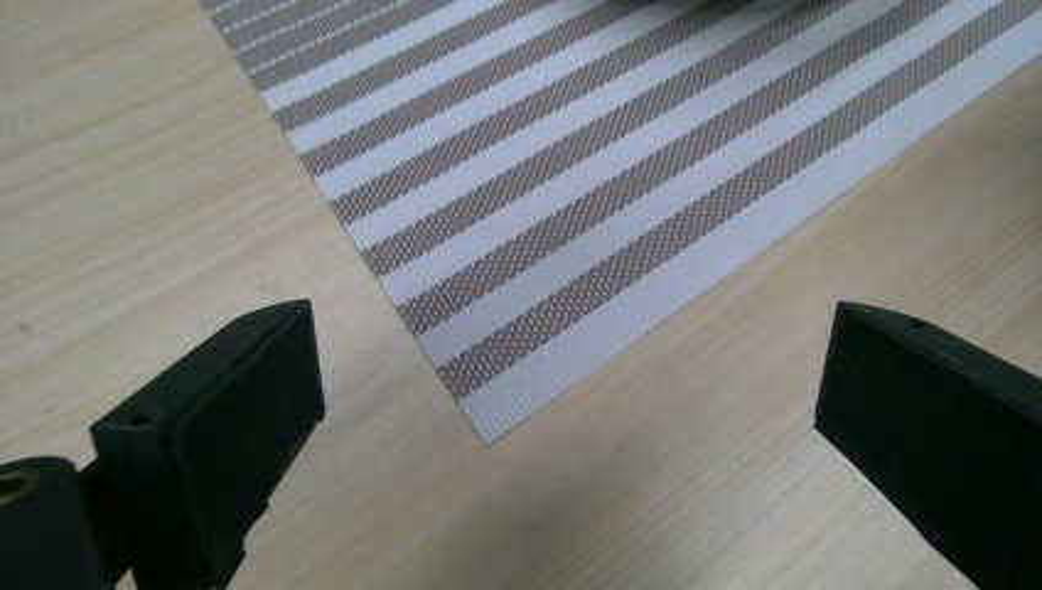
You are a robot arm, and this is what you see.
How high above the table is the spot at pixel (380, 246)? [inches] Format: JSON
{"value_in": 0.0}

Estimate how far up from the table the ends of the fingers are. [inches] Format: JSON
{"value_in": 1.7}

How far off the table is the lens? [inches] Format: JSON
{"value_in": 6.0}

